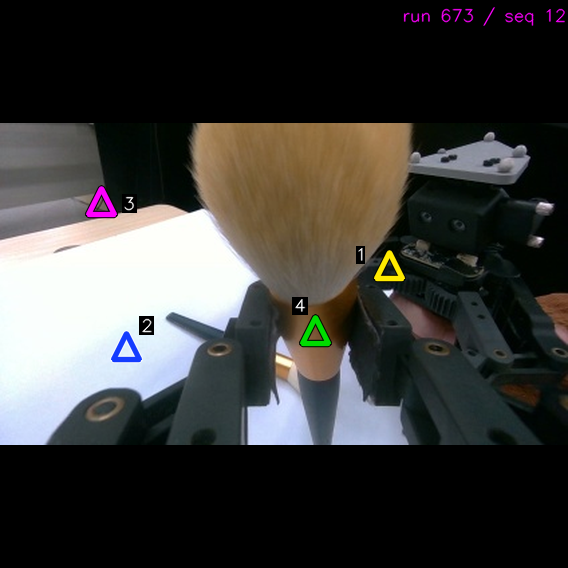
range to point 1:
18.5 centimetres
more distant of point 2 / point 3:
Point 3
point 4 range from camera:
8.7 centimetres
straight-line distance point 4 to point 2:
24.0 centimetres
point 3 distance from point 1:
197.2 centimetres
